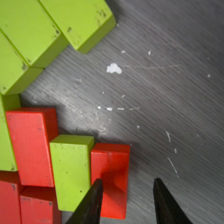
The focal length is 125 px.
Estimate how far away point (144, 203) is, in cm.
11.4
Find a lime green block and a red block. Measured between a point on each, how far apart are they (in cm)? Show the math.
Lime green block: pixel (72, 170), depth ≈ 9.6 cm
Red block: pixel (112, 164), depth ≈ 9.3 cm
Offset across the image ≈ 3.2 cm
Depth offset = 9.6 − 9.3 = 0.3 cm
Total distance = √(offset across the image² + depth offset²) = √(3.2² + 0.3²) = 3.2 cm
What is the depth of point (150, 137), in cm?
9.9
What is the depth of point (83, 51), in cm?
8.2
